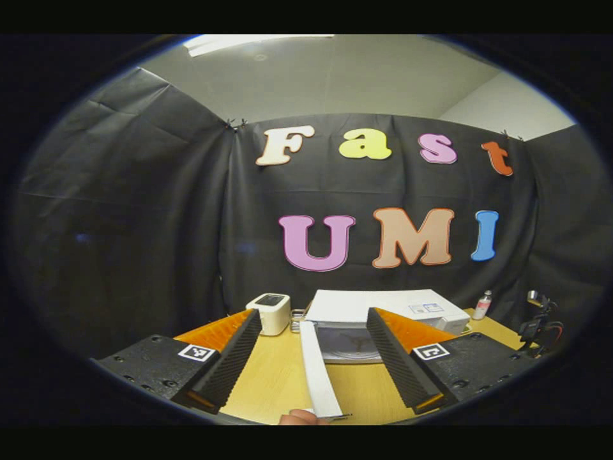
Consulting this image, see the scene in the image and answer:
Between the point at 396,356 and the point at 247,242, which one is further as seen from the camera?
the point at 247,242

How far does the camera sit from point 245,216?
0.738m

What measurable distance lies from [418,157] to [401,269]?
45.2 centimetres

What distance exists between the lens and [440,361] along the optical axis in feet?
0.167

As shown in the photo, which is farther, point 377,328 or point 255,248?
point 255,248

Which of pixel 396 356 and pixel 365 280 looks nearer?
pixel 396 356

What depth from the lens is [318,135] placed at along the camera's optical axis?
2.220ft

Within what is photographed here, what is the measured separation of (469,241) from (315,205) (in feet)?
1.971

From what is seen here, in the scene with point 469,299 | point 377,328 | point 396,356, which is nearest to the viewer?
point 396,356

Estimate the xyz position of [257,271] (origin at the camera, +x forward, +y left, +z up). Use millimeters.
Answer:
(745, 187, -179)

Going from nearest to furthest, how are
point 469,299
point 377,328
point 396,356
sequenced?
1. point 396,356
2. point 377,328
3. point 469,299

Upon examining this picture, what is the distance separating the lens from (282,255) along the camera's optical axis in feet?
2.378

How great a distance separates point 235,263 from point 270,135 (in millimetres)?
581

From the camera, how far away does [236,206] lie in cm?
74.0

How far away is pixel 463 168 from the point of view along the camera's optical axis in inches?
22.46

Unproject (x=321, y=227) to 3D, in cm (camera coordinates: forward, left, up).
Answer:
(69.3, -5.1, 1.1)

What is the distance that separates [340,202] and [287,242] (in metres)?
0.239

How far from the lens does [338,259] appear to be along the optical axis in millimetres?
687

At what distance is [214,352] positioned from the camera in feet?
0.222

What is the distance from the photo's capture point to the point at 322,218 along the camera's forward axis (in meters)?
0.690

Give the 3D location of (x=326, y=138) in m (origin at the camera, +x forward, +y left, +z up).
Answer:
(0.673, -0.070, 0.380)

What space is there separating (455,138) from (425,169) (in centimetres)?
24.1

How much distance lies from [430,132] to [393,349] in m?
0.818
